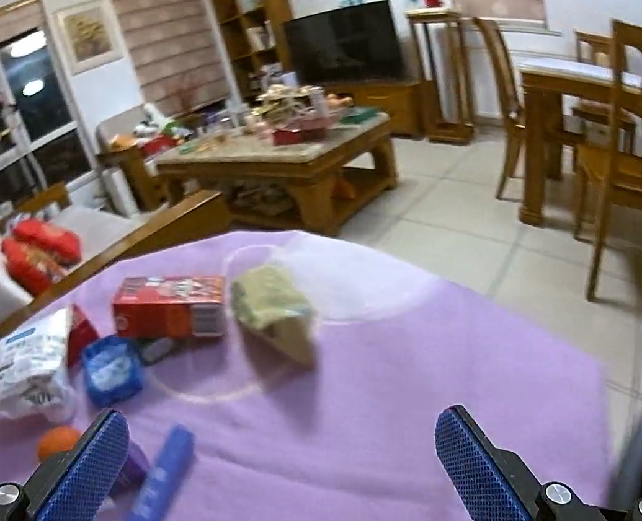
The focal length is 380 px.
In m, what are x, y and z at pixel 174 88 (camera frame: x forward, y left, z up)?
(3.735, 1.535, 1.954)

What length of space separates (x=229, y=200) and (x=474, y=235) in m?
1.501

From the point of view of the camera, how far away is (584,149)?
137.1cm

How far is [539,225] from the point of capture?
1785 mm

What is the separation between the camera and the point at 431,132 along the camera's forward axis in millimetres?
3106

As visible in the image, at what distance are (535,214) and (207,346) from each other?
1934mm

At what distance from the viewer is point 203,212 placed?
3.580ft

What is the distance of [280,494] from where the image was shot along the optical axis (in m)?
0.190

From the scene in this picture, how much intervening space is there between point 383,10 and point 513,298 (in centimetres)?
274.2

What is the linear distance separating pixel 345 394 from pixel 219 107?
457.7 centimetres

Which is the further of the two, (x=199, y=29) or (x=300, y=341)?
(x=199, y=29)

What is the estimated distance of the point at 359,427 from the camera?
22.2 cm

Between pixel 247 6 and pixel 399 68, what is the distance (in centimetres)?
192.8

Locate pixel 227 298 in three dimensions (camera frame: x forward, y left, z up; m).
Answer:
(0.363, 0.089, -0.036)

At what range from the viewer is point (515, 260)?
1.574m

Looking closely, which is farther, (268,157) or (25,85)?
(25,85)

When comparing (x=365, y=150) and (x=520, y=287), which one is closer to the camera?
(x=520, y=287)

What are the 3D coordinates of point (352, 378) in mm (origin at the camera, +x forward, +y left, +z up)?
(257, -23, -81)

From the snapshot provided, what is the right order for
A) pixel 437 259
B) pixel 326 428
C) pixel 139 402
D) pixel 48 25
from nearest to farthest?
pixel 326 428 → pixel 139 402 → pixel 437 259 → pixel 48 25

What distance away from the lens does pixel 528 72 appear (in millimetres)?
1423

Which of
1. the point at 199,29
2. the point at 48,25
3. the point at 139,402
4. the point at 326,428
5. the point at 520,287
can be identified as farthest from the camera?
the point at 199,29

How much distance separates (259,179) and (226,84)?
299.2 centimetres

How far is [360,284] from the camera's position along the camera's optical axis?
341 mm
